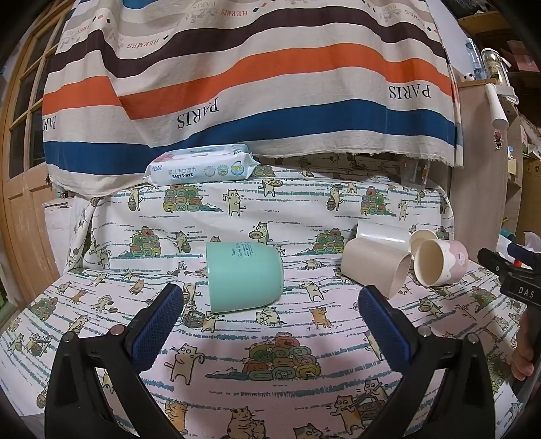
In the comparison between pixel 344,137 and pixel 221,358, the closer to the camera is pixel 221,358.
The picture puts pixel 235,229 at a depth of 39cm.
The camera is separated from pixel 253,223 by 40cm.
